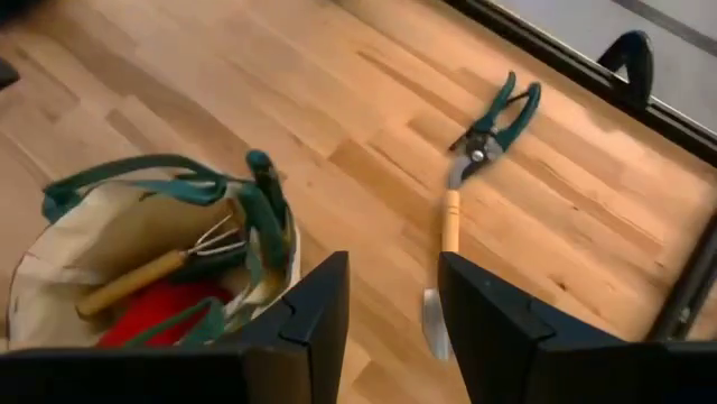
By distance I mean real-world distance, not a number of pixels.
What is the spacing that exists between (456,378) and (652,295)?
0.748 feet

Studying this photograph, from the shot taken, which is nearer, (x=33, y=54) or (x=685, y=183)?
(x=685, y=183)

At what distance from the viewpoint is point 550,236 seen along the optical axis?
0.399 metres

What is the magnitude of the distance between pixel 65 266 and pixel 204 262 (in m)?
0.096

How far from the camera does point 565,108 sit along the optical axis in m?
0.443

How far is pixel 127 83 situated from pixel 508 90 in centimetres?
47.6

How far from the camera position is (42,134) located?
43.4 cm

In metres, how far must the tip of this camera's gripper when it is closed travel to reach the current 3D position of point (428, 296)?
0.285

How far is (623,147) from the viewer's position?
0.429 m

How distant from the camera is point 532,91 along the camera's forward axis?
43.5 cm

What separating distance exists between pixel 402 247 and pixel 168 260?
227 mm

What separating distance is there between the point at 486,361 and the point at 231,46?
19.88 inches

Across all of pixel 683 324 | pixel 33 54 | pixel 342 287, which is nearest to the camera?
pixel 342 287

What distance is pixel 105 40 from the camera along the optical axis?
47.5 centimetres

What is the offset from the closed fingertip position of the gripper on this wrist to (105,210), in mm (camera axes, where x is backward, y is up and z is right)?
(-160, 12, -205)

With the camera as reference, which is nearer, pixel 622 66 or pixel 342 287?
pixel 342 287

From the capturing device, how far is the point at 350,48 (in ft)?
1.545

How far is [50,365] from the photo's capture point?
0.035m

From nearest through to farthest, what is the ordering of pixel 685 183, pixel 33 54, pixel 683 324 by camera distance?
pixel 683 324
pixel 685 183
pixel 33 54

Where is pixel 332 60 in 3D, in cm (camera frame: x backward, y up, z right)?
(-46.6, 18.2, -4.3)

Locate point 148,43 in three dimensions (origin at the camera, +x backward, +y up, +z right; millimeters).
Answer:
(-474, 209, -288)

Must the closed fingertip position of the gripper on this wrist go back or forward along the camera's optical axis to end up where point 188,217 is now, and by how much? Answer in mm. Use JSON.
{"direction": "forward", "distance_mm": 203}

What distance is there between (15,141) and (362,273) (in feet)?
1.462

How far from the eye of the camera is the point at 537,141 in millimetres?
431

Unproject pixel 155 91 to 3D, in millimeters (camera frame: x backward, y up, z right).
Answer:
(-453, 138, -266)

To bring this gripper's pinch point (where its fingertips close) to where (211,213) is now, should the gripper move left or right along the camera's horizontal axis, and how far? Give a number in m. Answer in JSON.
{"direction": "left", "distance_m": 0.145}

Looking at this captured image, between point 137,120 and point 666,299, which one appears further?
point 137,120
